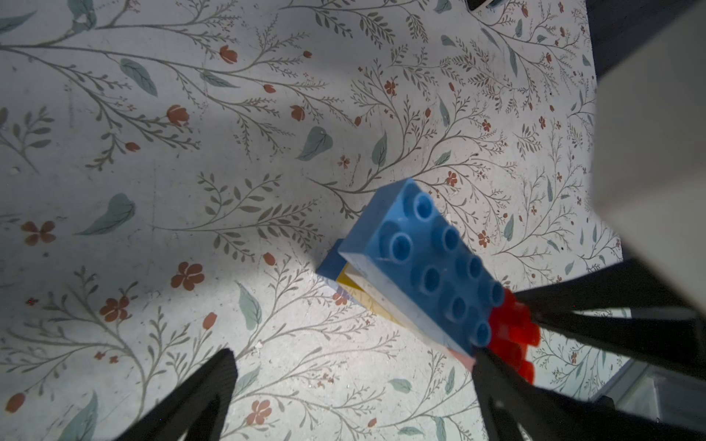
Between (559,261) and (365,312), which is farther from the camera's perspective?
(559,261)

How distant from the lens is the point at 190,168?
0.507 feet

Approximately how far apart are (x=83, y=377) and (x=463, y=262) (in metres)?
0.19

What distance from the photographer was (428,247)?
84 millimetres

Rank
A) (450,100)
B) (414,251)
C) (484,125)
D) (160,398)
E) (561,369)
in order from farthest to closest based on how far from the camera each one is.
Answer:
1. (561,369)
2. (484,125)
3. (450,100)
4. (160,398)
5. (414,251)

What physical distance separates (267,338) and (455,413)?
0.661 feet

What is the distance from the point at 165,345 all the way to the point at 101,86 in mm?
142

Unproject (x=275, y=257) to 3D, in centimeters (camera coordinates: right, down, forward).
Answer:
(-5.4, 2.4, 17.4)

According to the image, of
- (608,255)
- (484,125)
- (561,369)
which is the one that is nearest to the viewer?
(484,125)

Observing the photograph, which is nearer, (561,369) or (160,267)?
(160,267)

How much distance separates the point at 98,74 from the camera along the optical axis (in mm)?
138

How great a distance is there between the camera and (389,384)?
20.9cm

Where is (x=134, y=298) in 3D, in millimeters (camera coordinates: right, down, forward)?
(-122, 41, 138)

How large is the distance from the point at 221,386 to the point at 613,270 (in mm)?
142

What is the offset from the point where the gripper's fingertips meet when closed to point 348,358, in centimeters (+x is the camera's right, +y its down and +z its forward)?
(-0.3, 5.1, 9.8)

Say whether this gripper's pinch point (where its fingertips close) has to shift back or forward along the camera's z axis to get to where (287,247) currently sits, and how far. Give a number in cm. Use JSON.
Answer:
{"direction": "forward", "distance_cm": 8.3}

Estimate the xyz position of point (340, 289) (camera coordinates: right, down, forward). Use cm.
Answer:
(-0.9, 5.0, 19.3)

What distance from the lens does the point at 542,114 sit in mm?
352

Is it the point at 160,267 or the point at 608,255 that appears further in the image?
the point at 608,255

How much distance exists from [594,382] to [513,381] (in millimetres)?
462

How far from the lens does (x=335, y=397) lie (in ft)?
0.61

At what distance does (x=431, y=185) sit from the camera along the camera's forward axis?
24.7 centimetres

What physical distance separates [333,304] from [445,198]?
15.1 centimetres

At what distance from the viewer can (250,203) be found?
16.9 centimetres

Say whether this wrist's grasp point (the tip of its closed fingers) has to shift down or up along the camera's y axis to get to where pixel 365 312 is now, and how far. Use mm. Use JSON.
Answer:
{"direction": "down", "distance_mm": 20}

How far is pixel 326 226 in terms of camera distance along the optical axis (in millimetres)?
193

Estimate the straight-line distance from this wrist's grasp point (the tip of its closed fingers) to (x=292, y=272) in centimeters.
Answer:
9.5
